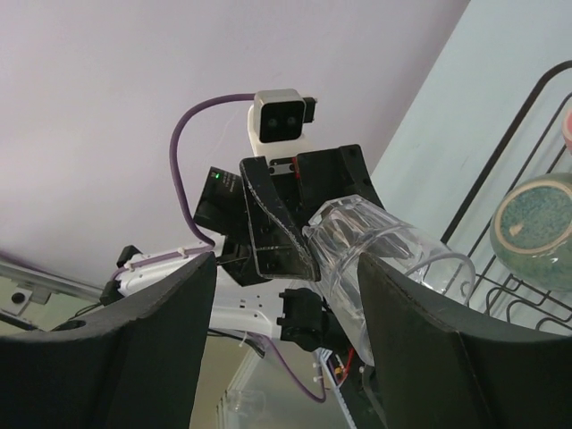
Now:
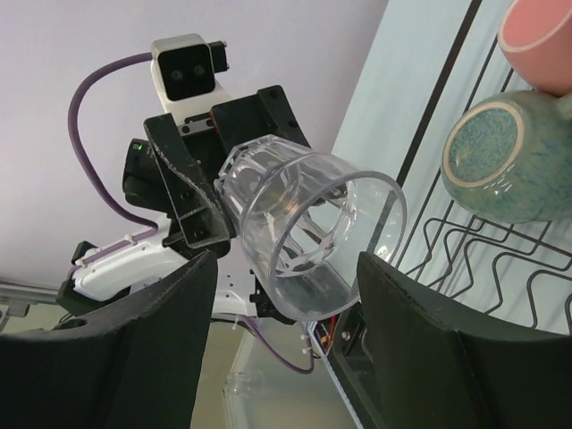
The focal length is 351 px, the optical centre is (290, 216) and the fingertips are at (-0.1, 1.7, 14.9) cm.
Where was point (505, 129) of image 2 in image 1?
[560, 206]
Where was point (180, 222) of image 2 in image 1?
[256, 253]
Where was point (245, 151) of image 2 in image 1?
[337, 208]
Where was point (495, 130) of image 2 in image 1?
[550, 205]
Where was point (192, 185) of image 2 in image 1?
[282, 226]
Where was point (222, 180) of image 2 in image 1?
[313, 228]
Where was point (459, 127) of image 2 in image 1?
[513, 196]
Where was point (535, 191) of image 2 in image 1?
out of view
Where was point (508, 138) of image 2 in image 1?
[563, 215]
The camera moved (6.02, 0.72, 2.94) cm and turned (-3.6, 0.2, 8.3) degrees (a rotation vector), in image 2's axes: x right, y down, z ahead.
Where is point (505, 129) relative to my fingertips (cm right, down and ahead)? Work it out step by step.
Match in image 1: (560, 206)
Lens distortion: small
Without the rotation = (560, 206) rotated by (3.6, -0.2, -8.3) degrees = (554, 145)
Disparity in x = 554 - 505 = 49 px
Pixels from centre = 554 - 290 = 264 px
Depth = (focal length * move right - pixels from centre * move ahead) / disparity = (351 * 6.02 - 264 * 2.94) / 49 = (2113.02 - 776.16) / 49 = 1336.86 / 49 = 27.3 cm
Right of the camera: about 17.0 cm
Down from the camera: about -7.0 cm
From the fingertips = (right, down, depth) - fingertips = (17.0, -7.0, 27.3) - (-0.1, 1.7, 14.9) = (17.1, -8.7, 12.4) cm
Is that point where the fingertips would close? no
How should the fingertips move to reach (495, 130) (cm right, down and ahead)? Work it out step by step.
Match in image 1: (550, 205)
Lens distortion: small
Without the rotation = (550, 205) rotated by (3.6, -0.2, -8.3) degrees = (544, 145)
Disparity in x = 544 - 495 = 49 px
Pixels from centre = 544 - 290 = 254 px
Depth = (focal length * move right - pixels from centre * move ahead) / disparity = (351 * 6.02 - 254 * 2.94) / 49 = (2113.02 - 746.76) / 49 = 1366.26 / 49 = 27.9 cm
Right of the camera: about 16.6 cm
Down from the camera: about -7.0 cm
From the fingertips = (right, down, depth) - fingertips = (16.6, -7.0, 27.9) - (-0.1, 1.7, 14.9) = (16.7, -8.7, 13.0) cm
Is that point where the fingertips would close? no
